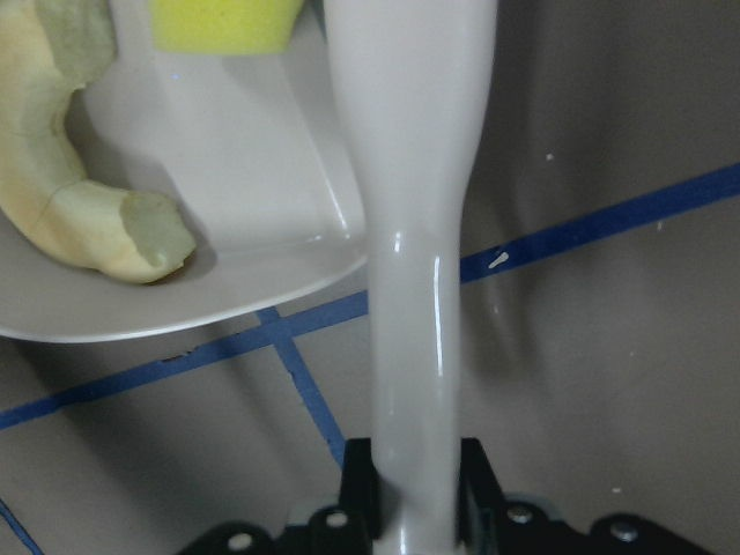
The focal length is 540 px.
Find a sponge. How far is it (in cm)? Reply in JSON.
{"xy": [224, 28], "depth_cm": 14.8}
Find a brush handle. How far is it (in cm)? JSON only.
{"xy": [412, 60], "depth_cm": 11.6}
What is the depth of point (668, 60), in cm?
15.8
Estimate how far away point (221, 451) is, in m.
0.264
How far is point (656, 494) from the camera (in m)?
0.216
